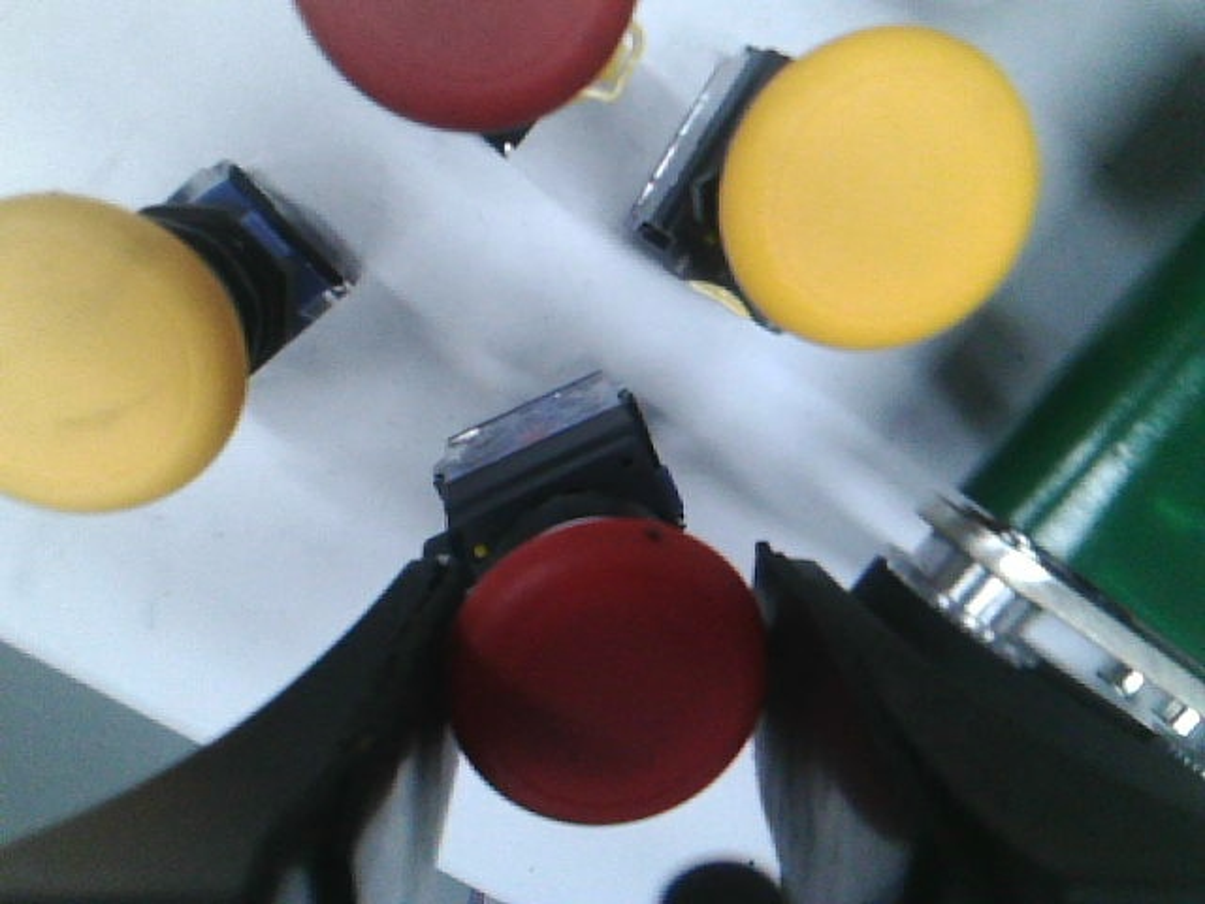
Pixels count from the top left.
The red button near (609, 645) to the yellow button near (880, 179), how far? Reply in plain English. Just about 63mm.
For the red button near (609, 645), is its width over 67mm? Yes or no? no
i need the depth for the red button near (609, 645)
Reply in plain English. 105mm or so.
